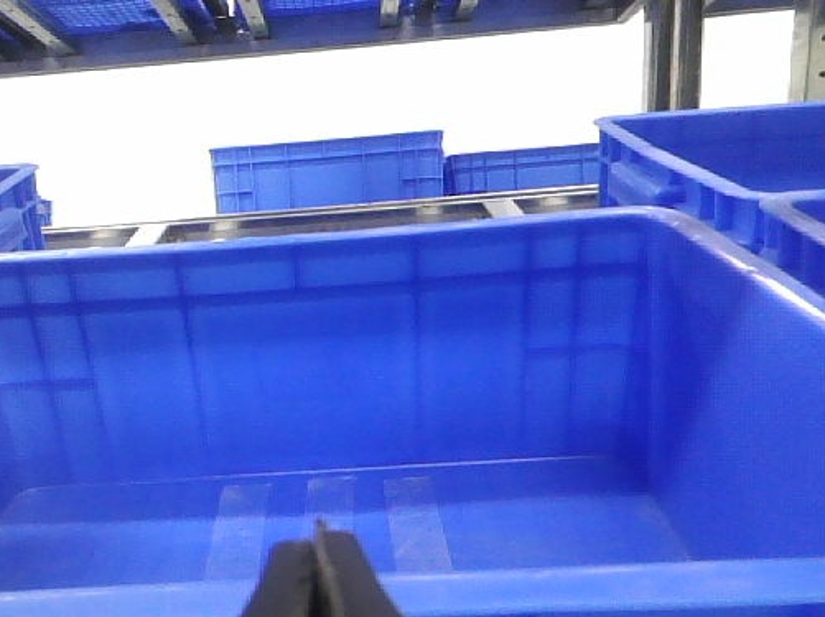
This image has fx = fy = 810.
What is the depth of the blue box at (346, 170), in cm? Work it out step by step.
True size ≈ 41.6 cm
Opposite edges: (215, 182), (441, 163)
Size in pixels = √((441 - 215)² + (182 - 163)²) = 227 px
Depth = focal length × true size / size in pixels = 810 × 41.6 / 227 = 148.4 cm
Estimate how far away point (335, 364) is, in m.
0.497
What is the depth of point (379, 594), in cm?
9.4
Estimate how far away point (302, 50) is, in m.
1.992
